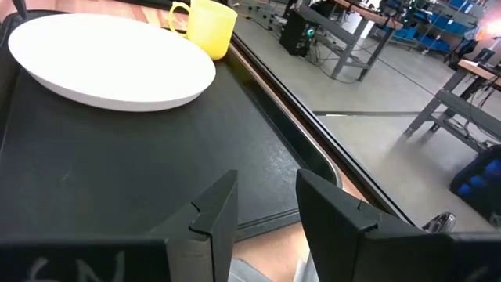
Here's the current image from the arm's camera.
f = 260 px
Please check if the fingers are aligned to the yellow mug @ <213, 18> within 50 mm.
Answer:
No.
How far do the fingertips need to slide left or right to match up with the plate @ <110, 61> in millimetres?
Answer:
219 mm left.
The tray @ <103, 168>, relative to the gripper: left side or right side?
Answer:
Left.
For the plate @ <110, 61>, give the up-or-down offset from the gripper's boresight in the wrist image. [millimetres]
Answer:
35 mm up.
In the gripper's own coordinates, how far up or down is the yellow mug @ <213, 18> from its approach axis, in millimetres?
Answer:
102 mm up.
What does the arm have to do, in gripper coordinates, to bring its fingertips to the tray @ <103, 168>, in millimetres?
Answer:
150 mm left; 53 mm down; 122 mm forward.
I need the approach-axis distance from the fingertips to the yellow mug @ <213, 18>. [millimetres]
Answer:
397 mm.
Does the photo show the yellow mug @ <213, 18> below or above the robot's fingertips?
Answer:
Above.
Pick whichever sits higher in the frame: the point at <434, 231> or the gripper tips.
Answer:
The gripper tips.
